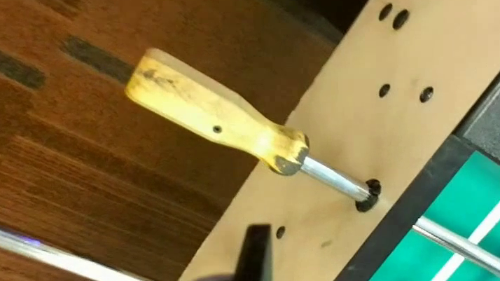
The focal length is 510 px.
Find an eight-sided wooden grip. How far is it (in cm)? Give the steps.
Pixel: (170, 88)
Edge pixels: (135, 70), (304, 157)
Size in the image = sqrt((304 - 135)^2 + (157 - 70)^2) = 190 px
True size: about 12.5 cm
Depth = focal length * true size / size in the image = 510 * 12.5 / 190 = 33.6 cm
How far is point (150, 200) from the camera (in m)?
1.346
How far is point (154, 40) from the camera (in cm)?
119.1
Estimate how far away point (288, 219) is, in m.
0.515
